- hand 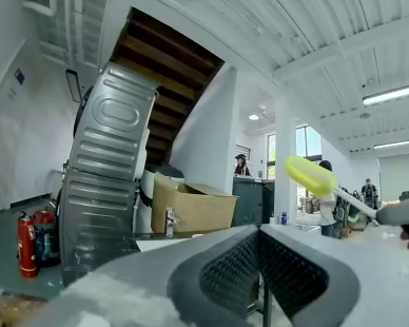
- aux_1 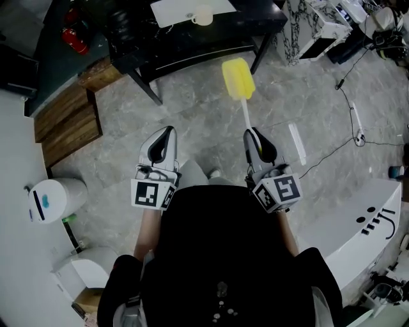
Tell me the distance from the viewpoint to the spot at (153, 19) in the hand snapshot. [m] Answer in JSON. {"answer_m": 1.41}
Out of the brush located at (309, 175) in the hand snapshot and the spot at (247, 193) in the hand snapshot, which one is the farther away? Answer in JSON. {"answer": "spot at (247, 193) in the hand snapshot"}
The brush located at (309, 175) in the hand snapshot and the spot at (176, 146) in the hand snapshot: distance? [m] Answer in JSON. {"answer_m": 2.75}
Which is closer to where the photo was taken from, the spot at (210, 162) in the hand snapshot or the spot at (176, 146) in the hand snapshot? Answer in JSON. {"answer": "spot at (210, 162) in the hand snapshot"}
